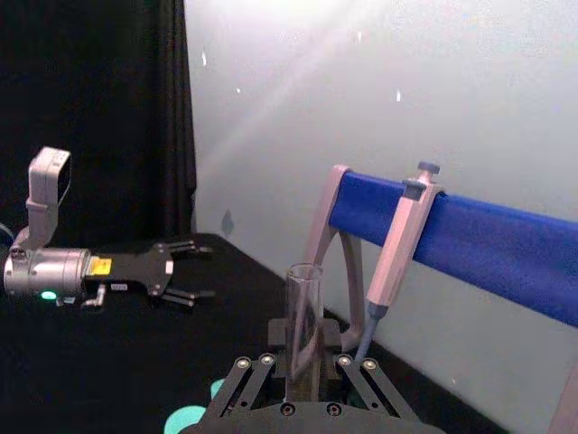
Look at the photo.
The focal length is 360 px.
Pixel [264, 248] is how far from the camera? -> It's roughly 791 millimetres from the lens.
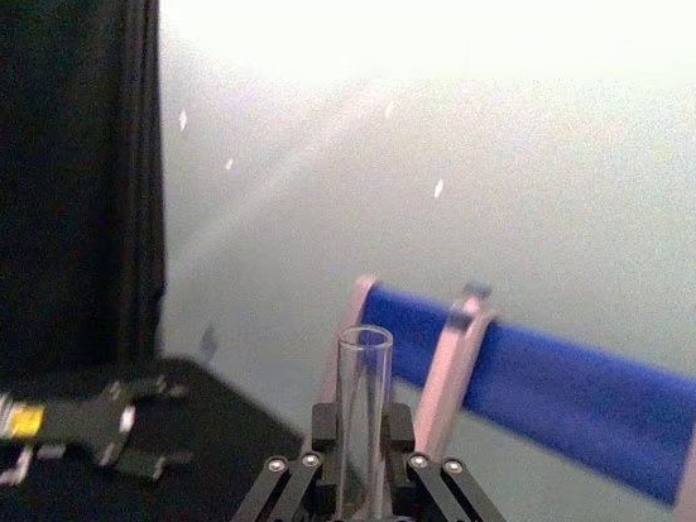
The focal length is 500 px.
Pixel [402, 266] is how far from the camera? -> It's roughly 560 millimetres from the lens.
